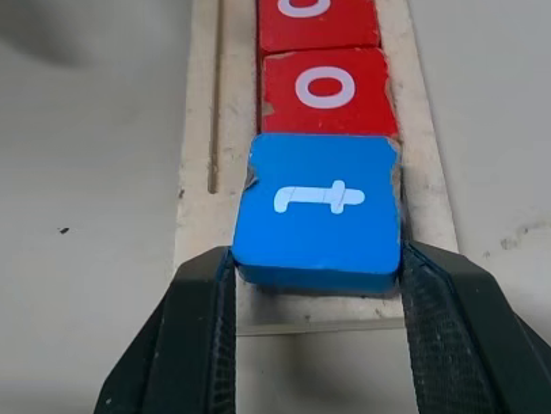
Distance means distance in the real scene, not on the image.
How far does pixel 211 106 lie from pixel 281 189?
0.045m

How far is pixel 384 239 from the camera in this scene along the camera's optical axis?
0.297 ft

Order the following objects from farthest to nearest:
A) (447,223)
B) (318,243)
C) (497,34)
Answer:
(497,34), (447,223), (318,243)

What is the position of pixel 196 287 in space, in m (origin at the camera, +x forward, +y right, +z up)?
(0.078, -0.011, -0.012)

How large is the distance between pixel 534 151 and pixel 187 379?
0.317 feet

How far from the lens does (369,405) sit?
0.099 m

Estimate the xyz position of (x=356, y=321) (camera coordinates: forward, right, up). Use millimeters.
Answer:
(105, 16, -22)

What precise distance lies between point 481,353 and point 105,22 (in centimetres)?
14.2

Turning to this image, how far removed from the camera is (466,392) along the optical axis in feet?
0.219

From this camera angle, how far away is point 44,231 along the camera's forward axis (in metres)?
0.126

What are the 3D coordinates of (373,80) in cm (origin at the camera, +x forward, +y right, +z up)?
(12.5, 2.3, 2.9)

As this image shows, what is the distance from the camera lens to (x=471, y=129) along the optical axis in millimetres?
126

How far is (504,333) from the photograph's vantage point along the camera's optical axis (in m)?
0.067

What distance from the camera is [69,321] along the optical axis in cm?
11.4

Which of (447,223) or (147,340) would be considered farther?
(447,223)

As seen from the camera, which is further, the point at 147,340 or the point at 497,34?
the point at 497,34

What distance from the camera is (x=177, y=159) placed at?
0.433 feet

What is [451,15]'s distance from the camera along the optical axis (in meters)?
0.144

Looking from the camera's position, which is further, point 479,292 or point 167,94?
point 167,94

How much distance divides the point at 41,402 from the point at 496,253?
3.81 inches

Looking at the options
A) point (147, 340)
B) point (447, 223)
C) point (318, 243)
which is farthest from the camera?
point (447, 223)

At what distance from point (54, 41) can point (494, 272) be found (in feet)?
0.446

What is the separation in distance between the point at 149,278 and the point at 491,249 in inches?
2.85
